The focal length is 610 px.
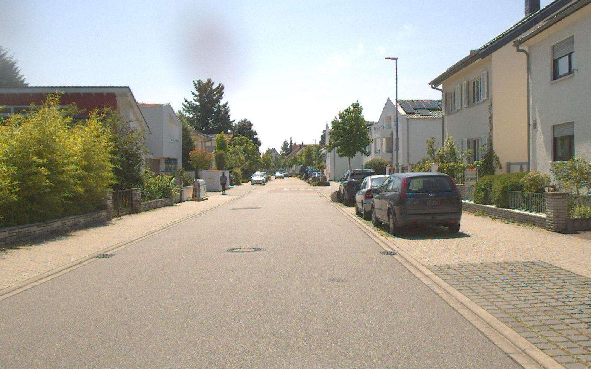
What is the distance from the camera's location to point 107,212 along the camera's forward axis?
68.4 feet

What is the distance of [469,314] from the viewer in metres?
6.98

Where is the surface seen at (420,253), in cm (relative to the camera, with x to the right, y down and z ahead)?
(251, 131, 1229)

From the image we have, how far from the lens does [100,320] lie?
679cm

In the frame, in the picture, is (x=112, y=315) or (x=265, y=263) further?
(x=265, y=263)

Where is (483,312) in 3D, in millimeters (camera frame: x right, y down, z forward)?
(2134, 1390, 6940)

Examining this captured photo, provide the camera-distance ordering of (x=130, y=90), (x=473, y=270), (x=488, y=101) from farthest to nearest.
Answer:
(x=130, y=90) → (x=488, y=101) → (x=473, y=270)

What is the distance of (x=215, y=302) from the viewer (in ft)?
25.2

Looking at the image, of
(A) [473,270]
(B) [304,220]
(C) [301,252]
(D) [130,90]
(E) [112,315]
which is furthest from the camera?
(D) [130,90]

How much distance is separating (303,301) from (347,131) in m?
27.4

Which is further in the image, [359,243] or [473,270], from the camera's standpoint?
[359,243]

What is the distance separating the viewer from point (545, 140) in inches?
898

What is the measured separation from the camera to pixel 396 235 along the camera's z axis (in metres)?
15.1

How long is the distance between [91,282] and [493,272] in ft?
20.4

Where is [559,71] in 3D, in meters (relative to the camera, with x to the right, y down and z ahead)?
(9.74, -3.96, 22.22)

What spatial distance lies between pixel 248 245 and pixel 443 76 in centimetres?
2294

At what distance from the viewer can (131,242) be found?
607 inches

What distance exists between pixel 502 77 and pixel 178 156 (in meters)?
36.0

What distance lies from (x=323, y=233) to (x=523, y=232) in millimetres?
5222

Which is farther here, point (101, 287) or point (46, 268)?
point (46, 268)

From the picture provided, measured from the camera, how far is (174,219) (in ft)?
75.0

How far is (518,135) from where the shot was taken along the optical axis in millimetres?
28327

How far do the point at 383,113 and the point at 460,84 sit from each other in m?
45.8
